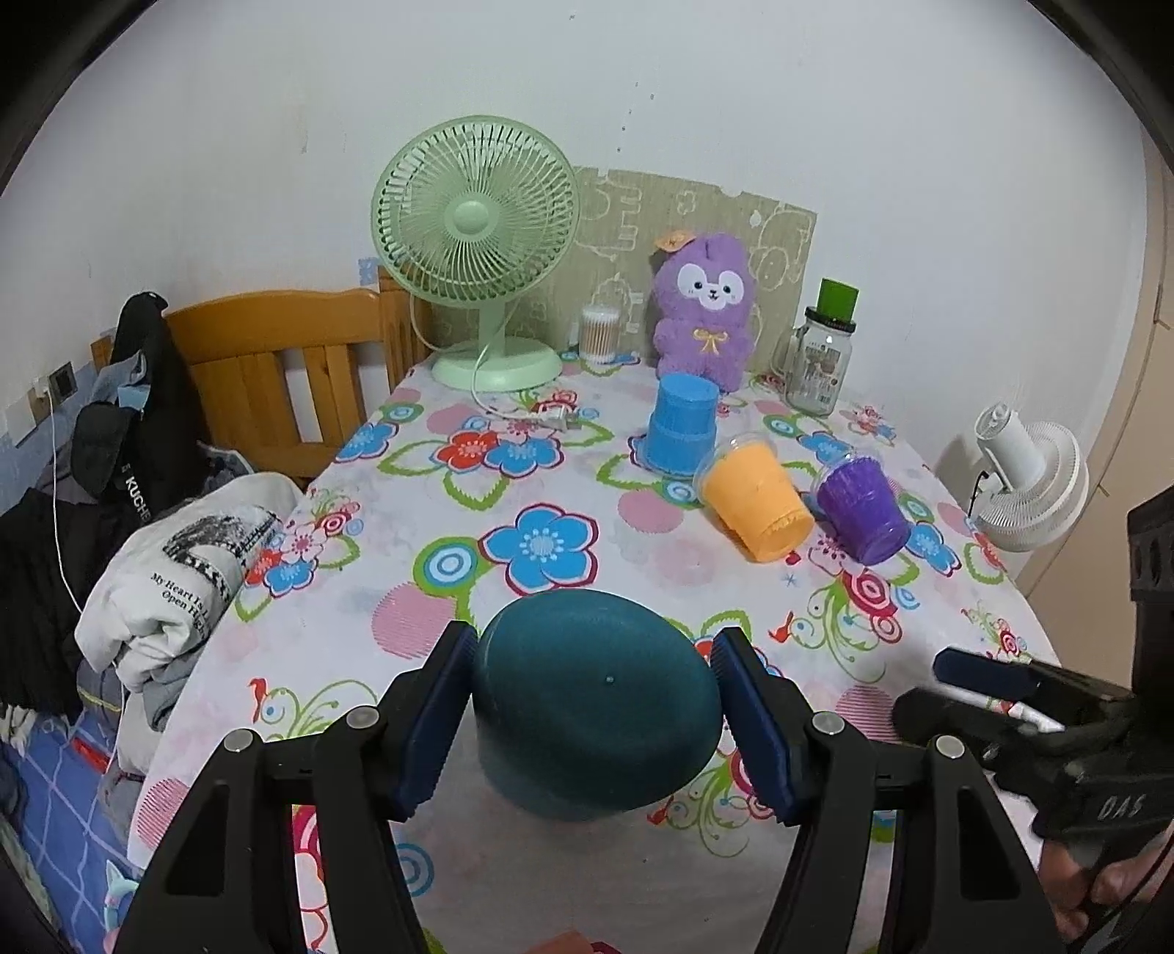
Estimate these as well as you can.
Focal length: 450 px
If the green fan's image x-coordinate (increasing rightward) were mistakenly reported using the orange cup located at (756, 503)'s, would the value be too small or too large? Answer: too large
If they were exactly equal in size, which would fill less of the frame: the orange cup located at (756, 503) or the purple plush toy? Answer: the purple plush toy
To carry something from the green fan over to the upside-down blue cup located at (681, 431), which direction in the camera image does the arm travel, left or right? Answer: right
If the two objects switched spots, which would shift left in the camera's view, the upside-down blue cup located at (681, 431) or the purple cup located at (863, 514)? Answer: the purple cup
